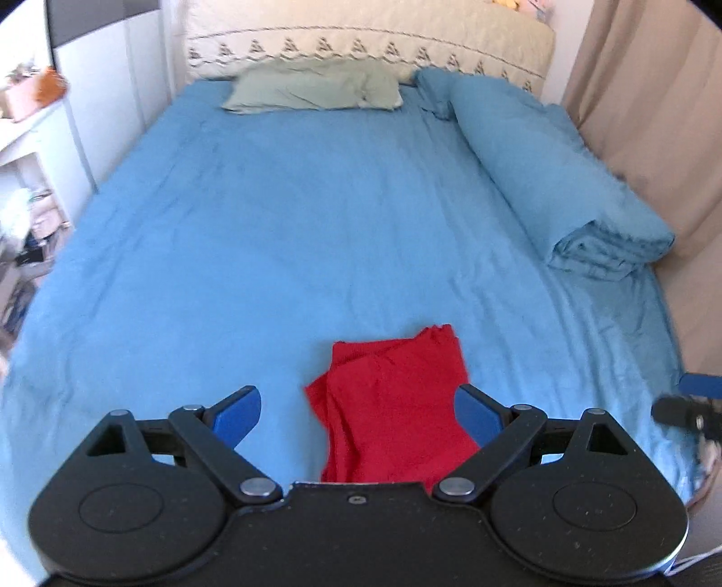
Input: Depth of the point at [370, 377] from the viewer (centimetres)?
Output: 51.3 cm
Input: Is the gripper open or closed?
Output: The gripper is open, with its two fingers spread apart.
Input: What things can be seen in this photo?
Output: Bed, headboard, pillow, rolled duvet, red cloth, curtain, gripper
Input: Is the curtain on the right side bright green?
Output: No, it's beige.
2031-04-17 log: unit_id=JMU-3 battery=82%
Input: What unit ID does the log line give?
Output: JMU-3
